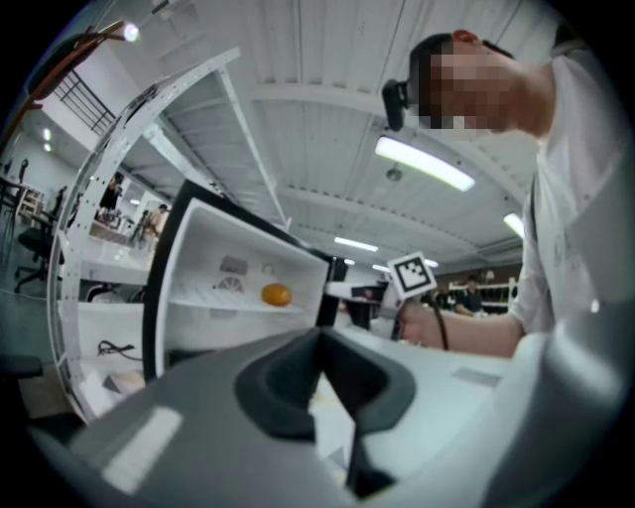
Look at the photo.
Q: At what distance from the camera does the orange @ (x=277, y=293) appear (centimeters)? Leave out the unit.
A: 37.7
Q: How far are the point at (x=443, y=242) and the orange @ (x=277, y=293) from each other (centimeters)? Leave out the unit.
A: 439.2
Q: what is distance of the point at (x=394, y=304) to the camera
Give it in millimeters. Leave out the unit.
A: 207
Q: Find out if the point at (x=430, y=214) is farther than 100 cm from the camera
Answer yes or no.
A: Yes
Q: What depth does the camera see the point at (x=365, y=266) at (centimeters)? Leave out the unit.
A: 518.6
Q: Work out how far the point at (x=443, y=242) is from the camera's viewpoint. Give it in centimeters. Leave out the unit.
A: 322.3
